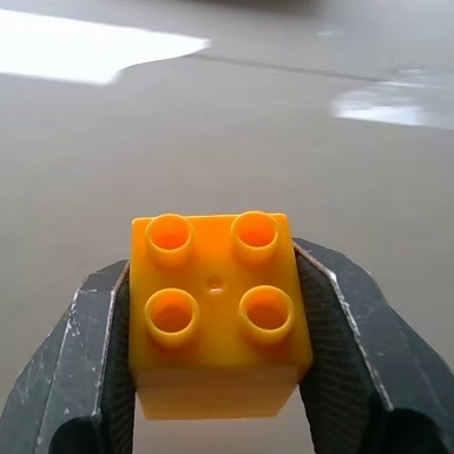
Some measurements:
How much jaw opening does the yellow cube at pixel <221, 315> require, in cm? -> I'd put it at 3.1 centimeters.
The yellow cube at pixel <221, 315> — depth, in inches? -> The depth is 3.2 inches.
